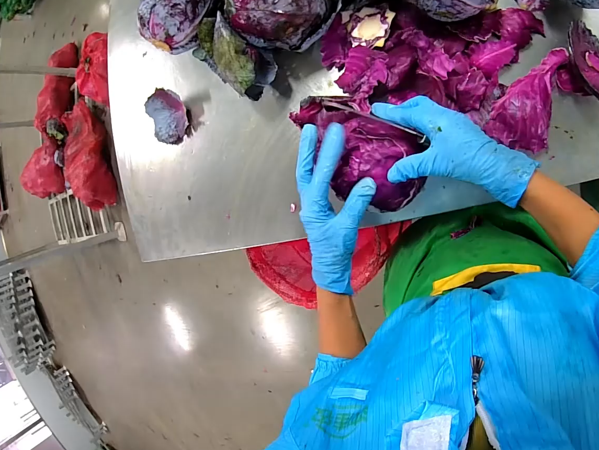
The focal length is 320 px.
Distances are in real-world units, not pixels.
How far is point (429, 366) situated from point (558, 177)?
344 millimetres

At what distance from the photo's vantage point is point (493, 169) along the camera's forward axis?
27.0 centimetres

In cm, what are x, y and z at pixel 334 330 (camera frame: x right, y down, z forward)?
(4.0, 13.1, 38.2)

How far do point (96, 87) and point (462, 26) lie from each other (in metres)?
1.474

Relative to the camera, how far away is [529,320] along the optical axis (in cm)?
18.6

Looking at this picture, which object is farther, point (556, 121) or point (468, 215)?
point (468, 215)

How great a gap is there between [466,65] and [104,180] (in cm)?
211.0

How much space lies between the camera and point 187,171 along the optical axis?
599 millimetres

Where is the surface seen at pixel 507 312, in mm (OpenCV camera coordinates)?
(149, 69, 196)

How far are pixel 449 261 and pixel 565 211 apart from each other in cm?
17.7

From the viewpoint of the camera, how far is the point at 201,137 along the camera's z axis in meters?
0.568

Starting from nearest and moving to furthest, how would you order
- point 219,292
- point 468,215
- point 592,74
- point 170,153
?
point 592,74 < point 468,215 < point 170,153 < point 219,292

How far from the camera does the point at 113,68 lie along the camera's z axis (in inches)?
25.42

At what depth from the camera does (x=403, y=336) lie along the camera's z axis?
10.59 inches

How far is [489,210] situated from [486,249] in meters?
0.092

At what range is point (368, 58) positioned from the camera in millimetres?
392

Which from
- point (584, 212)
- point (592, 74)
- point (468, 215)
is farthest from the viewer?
point (468, 215)

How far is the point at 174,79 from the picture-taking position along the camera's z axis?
0.566 m

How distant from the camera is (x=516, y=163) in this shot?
261 mm

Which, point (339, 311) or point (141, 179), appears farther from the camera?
point (141, 179)

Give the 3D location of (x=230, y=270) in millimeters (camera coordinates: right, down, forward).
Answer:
(-362, 234, 1635)

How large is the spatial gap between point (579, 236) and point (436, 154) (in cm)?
18.1

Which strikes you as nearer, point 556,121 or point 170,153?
point 556,121
